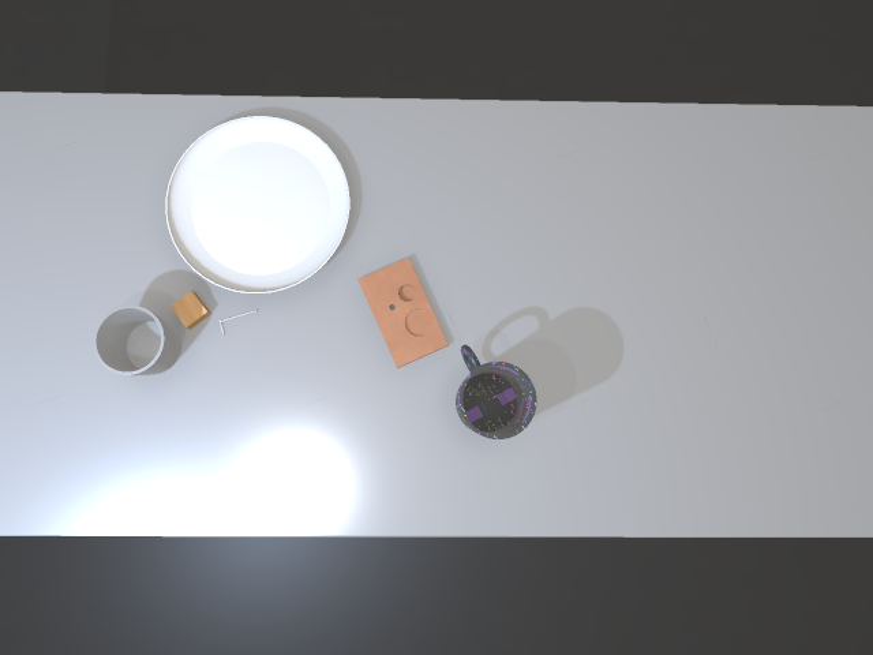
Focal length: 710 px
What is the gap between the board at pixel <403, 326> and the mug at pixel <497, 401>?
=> 35 mm
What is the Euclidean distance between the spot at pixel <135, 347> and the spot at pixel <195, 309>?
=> 106 mm
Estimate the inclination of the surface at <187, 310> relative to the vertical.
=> 90°
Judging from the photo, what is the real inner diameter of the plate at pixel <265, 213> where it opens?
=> 265 mm
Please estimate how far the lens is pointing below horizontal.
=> 83°
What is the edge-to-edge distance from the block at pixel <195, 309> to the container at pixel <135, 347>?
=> 14 mm
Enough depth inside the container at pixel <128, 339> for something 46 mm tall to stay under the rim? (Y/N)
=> Y
